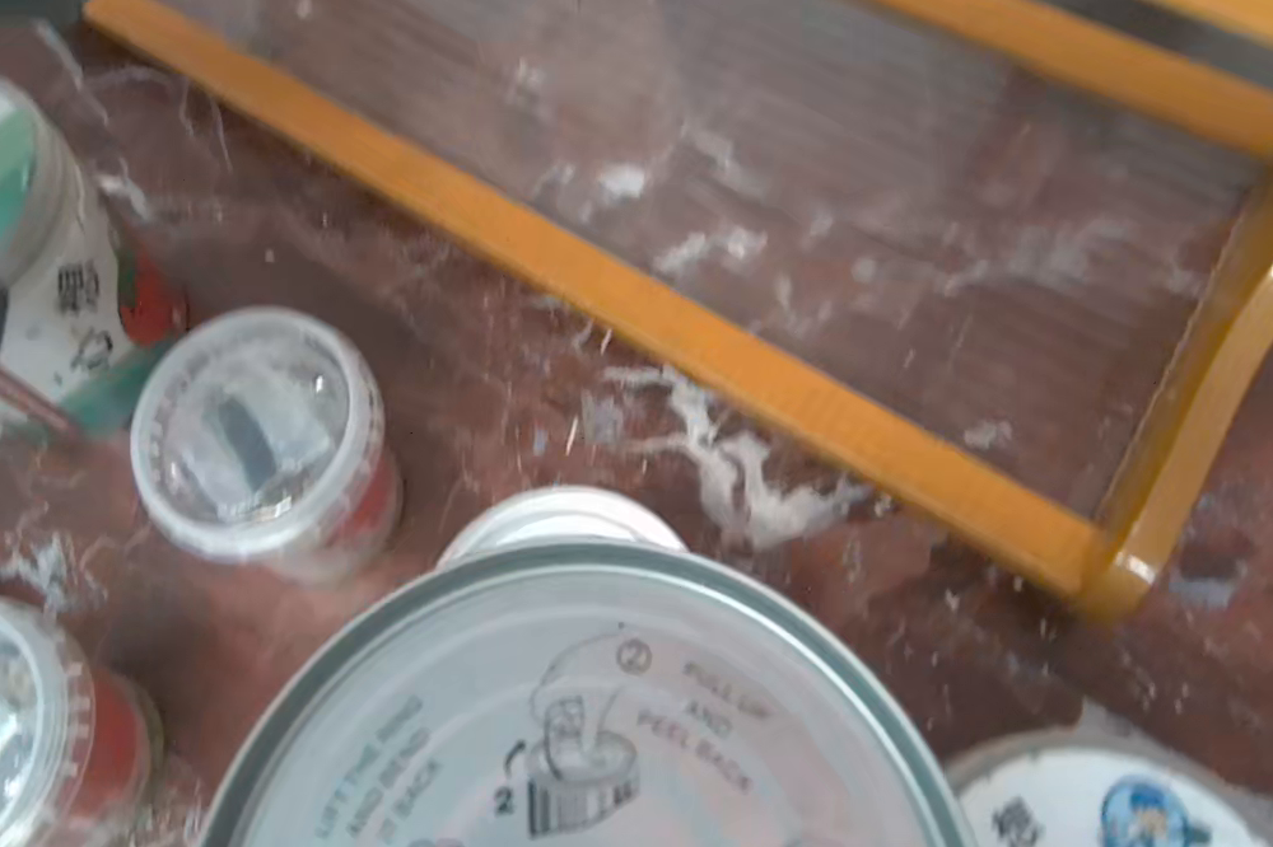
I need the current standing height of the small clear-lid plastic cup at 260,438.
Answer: 6.6 cm.
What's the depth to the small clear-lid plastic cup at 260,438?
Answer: 24.3 cm.
